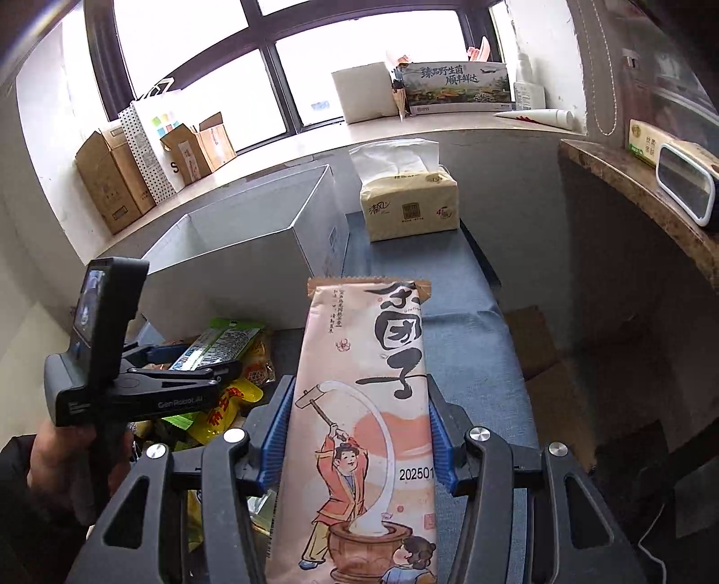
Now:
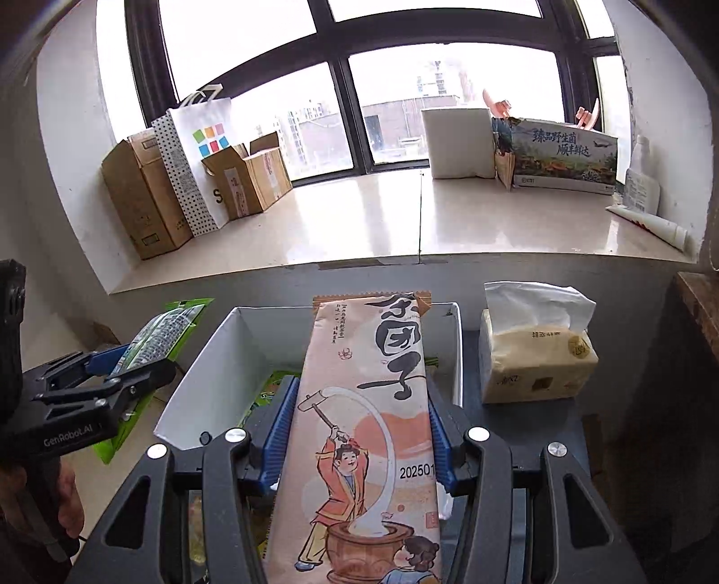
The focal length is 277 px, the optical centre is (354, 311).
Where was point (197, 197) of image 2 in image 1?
[157, 170]
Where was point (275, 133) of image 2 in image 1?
[219, 113]
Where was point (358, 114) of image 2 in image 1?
[286, 88]
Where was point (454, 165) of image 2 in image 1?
[362, 110]
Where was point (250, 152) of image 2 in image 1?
[199, 130]
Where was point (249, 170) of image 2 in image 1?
[198, 141]
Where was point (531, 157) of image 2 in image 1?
[422, 90]
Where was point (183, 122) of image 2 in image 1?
[143, 111]
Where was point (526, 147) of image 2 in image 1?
[417, 83]
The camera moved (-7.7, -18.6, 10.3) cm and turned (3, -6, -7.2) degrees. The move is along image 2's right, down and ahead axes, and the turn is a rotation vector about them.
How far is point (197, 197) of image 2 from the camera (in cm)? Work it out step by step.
In image 1: (157, 170)
Lens distortion: too large to triangulate
Depth by eye ≈ 64.9 cm
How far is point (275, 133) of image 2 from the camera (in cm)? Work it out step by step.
In image 1: (219, 113)
Lens distortion: too large to triangulate
Depth by eye ≈ 74.4 cm
